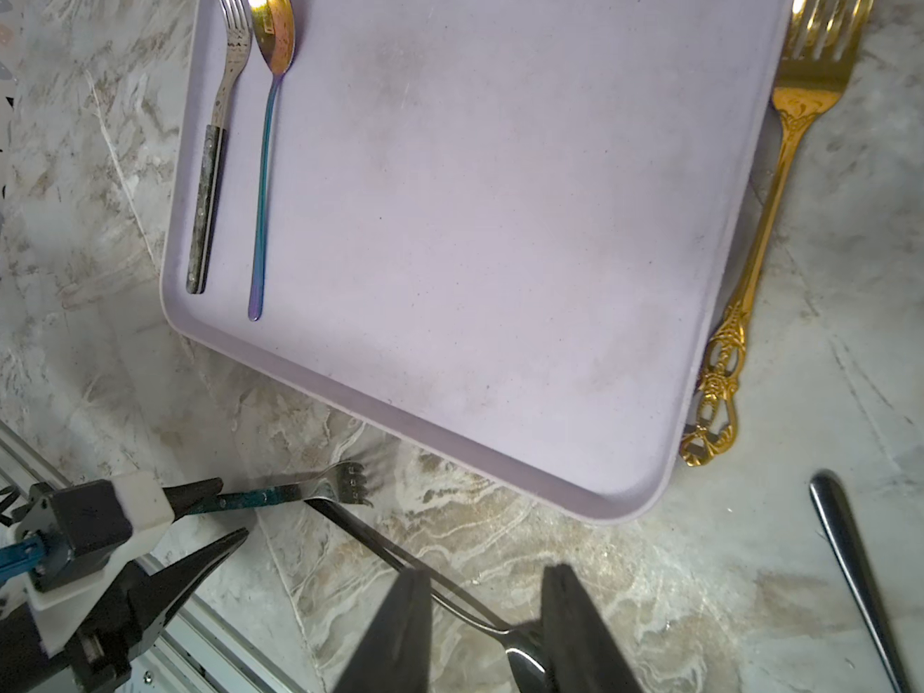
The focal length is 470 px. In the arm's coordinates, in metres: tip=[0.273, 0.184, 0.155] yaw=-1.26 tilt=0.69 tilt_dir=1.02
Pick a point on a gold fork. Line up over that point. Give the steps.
Gold fork: pixel (772, 195)
Spot straight below the gripper: (631, 453)
Error right in the image ≈ 0.056 m
Error up in the image ≈ 0.103 m
Image right, in the arm's axes = (cos(yaw), sin(yaw)) = (cos(-1.26), sin(-1.26)) = (0.306, -0.952)
Image up, in the arm's axes = (-sin(yaw), cos(yaw)) = (0.952, 0.306)
Move = error right × image right + error up × image up = 0.056 × (0.306, -0.952) + 0.103 × (0.952, 0.306) = (0.115, -0.022) m
Goal = tip + move = (0.273, 0.184) + (0.115, -0.022) = (0.388, 0.162) m
Length of the move = √(0.115² + (-0.022)²) = 0.117 m
Lined up already (within 0.02 m)? 0.117 ≥ 0.02, so no
